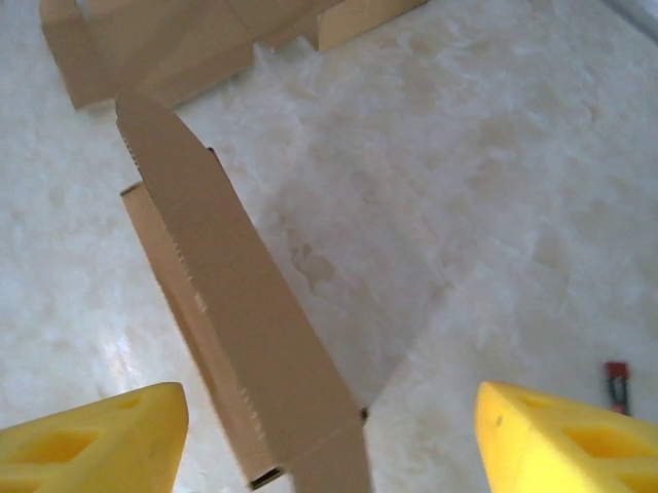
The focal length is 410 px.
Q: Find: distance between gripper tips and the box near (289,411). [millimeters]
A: 49mm, roughly.
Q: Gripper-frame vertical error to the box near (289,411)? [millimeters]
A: Move 36mm down.
